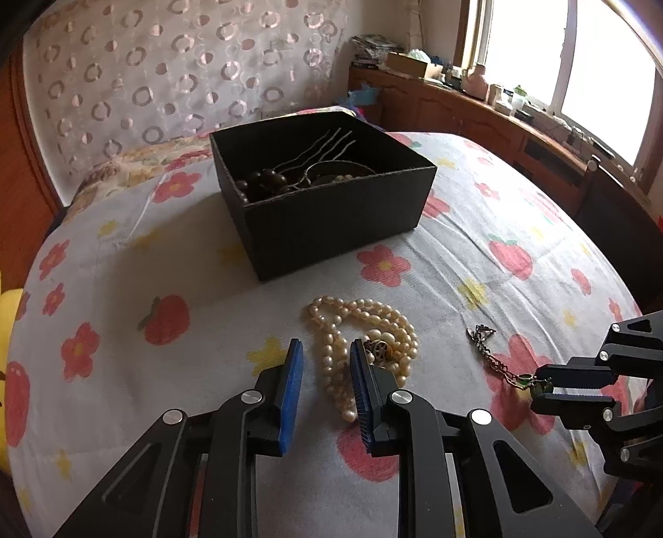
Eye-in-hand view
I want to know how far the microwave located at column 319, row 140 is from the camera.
Not in view
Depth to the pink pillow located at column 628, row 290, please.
Not found
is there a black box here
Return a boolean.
True
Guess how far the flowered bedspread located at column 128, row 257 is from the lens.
16 centimetres
